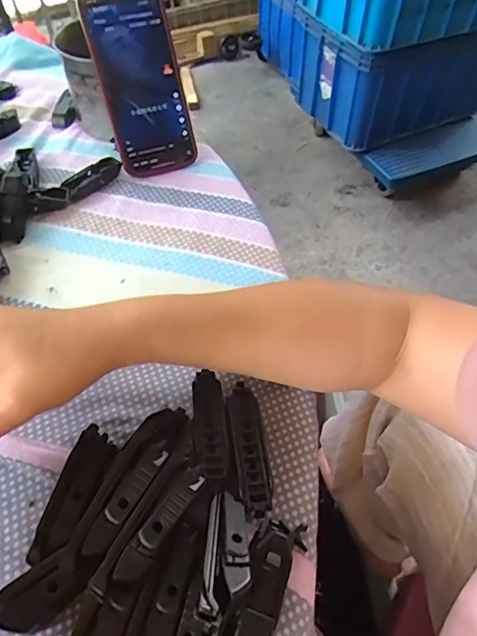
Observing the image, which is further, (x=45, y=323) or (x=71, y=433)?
(x=71, y=433)

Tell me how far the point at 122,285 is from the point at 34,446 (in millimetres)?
146

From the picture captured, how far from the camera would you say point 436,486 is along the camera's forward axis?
39.4 cm

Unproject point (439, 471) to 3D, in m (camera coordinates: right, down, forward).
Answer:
(0.168, 0.128, 0.390)

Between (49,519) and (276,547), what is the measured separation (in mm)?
127

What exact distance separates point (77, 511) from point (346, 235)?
144.3 cm

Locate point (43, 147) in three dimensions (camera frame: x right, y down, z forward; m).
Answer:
(-0.211, -0.184, 0.499)

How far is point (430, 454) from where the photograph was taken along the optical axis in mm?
392

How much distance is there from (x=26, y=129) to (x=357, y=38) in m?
1.245

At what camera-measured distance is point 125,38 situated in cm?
42.9

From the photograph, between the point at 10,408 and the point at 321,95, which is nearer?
the point at 10,408

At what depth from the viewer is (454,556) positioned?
1.326 feet

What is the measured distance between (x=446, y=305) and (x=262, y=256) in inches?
6.12

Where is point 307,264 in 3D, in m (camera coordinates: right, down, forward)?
(0.233, -0.180, 1.560)

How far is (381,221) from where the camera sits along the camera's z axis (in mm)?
1616

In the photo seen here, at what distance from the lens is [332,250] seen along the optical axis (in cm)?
151.5

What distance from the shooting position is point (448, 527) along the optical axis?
15.84 inches

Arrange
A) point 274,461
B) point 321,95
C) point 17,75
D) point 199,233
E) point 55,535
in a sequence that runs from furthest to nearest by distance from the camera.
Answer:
point 321,95 > point 17,75 > point 199,233 > point 274,461 > point 55,535

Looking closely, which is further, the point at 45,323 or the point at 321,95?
the point at 321,95

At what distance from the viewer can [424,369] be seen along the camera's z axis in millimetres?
298

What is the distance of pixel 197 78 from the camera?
8.324ft

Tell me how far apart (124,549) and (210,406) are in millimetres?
96

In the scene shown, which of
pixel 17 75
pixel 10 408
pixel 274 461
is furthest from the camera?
pixel 17 75
